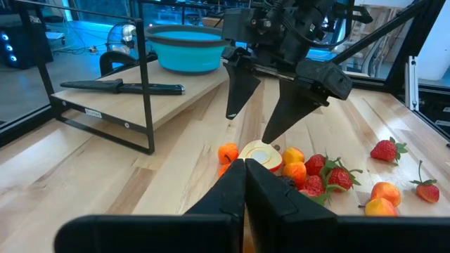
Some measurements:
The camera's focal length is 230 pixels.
(1) Which side should I shove the knife seen at (113,86) from, left or right, so it slides out of the frame across the closer side edge?
Solution: Right
(2) In a mirror-image copy of this photo, is the knife seen at (113,86) to the left or right of the small orange fruit seen at (294,171)?
Solution: Right
(3) Cropping away the half of the image without the part of the wooden board seen at (122,105), which half would be kept, right or left?
Solution: Left
